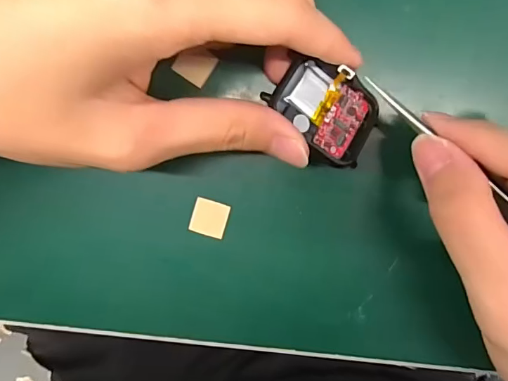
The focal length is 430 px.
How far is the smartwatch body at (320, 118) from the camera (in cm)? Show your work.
Opposite edges: (285, 72), (365, 143)
Real size ≈ 4.4 cm
Apparent size = √((365 - 285)² + (143 - 72)²) = 107 px
Distance from the camera = focal length × real size / apparent size = 430 × 4.4 / 107 = 17.7 cm
